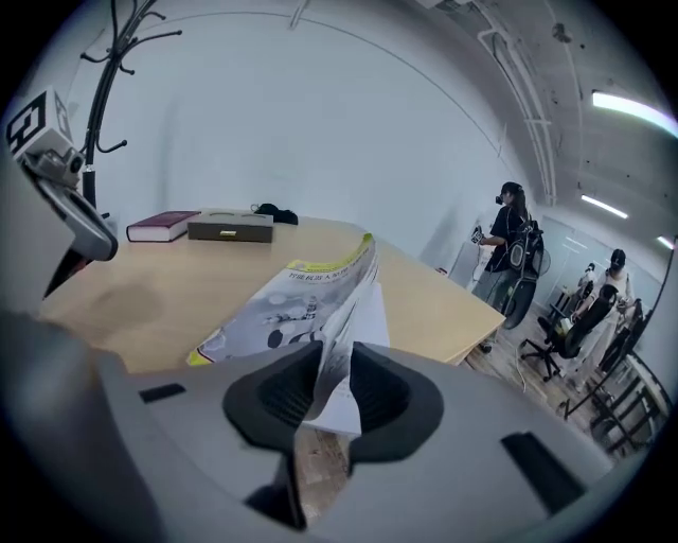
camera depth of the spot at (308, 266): 31.2 centimetres
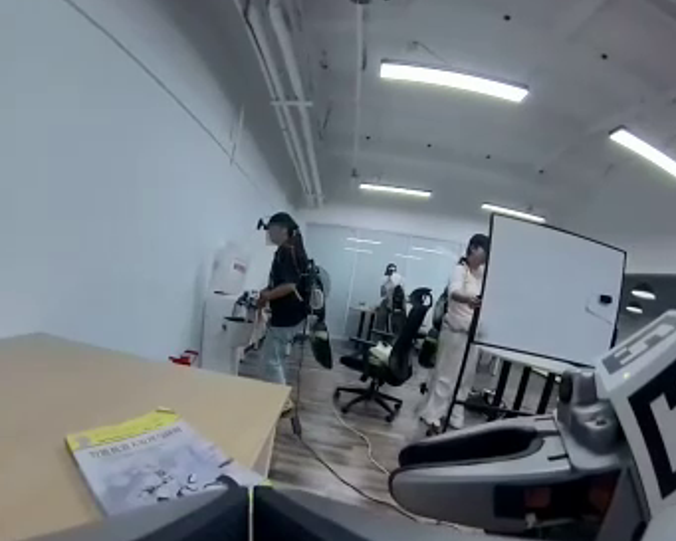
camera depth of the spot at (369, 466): 166.4 centimetres
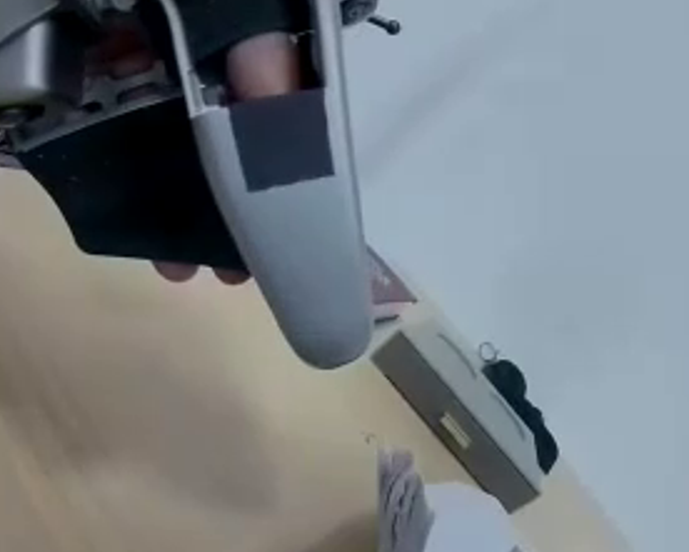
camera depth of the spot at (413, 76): 106.1 centimetres
